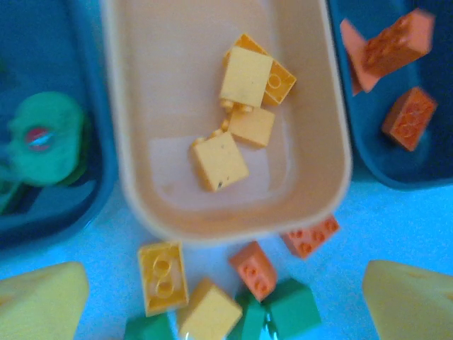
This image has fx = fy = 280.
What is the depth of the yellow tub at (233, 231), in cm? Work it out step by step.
True size ~ 16.5 cm
Edges: (115, 127), (342, 101)
Size in the image = sqrt((342 - 115)**2 + (127 - 101)**2) = 228 px
Depth = focal length * true size / size in the image = 280 * 16.5 / 228 = 20.3 cm
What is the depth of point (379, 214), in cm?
29.0
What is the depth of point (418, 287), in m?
0.070
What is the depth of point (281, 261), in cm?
25.6
